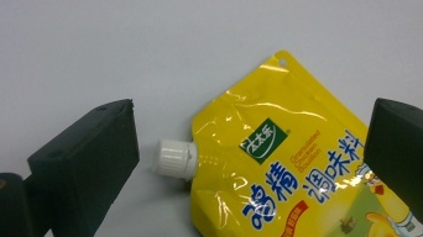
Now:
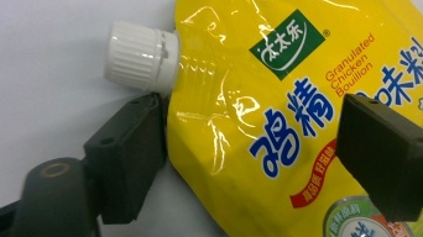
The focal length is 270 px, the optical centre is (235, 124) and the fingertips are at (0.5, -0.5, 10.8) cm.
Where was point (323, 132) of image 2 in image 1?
[292, 198]
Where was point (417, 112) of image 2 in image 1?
[354, 180]
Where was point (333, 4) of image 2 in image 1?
[291, 112]
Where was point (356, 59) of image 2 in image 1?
[310, 147]
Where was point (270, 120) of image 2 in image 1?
[254, 191]
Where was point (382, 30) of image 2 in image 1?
[325, 126]
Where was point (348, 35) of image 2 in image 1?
[302, 131]
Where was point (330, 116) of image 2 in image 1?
[296, 186]
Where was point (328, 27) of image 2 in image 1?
[289, 127]
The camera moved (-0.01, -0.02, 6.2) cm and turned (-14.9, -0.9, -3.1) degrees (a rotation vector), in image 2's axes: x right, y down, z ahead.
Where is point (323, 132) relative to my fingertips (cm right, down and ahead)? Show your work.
Match in image 1: (292, 198)
Lens distortion: small
With the camera's turn undone = (292, 198) rotated by (14.9, 0.9, 3.1) degrees = (292, 129)
Parallax in x = 292 - 323 = -31 px
Pixels from centre = 292 - 235 = 57 px
Depth = (focal length * move right - pixels from centre * move ahead) / parallax = (270 * (-0.01) - 57 * 6.2) / (-31) = (-2.7 - 353.4) / (-31) = -356.1 / (-31) = 11.5 cm
Right of the camera = (x - centre x) * depth / focal length = (323 - 235) * 11.5 / 270 = 3.7 cm
Down from the camera = (y - centre y) * depth / focal length = (132 - 124) * 11.5 / 270 = 0.3 cm
Offset = (right, down, depth) - fingertips = (3.7, 0.3, 11.5) - (0.5, -0.5, 10.8) = (3.2, 0.8, 0.7) cm
Would the fingertips close on that exact spot? maybe
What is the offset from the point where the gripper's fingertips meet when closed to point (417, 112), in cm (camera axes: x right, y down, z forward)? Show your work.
Match in image 1: (354, 180)
Lens distortion: small
With the camera's turn undone = (354, 180) rotated by (14.9, 0.9, 3.1) degrees = (355, 116)
Parallax in x = 355 - 417 = -62 px
Pixels from centre = 355 - 235 = 120 px
Depth = (focal length * move right - pixels from centre * move ahead) / parallax = (270 * (-0.01) - 120 * 6.2) / (-62) = (-2.7 - 744) / (-62) = -746.7 / (-62) = 12.0 cm
Right of the camera = (x - centre x) * depth / focal length = (417 - 235) * 12.0 / 270 = 8.1 cm
Down from the camera = (y - centre y) * depth / focal length = (112 - 124) * 12.0 / 270 = -0.5 cm
Offset = (right, down, depth) - fingertips = (8.1, -0.5, 12.0) - (0.5, -0.5, 10.8) = (7.6, 0.0, 1.2) cm
Would the fingertips close on that exact spot? no
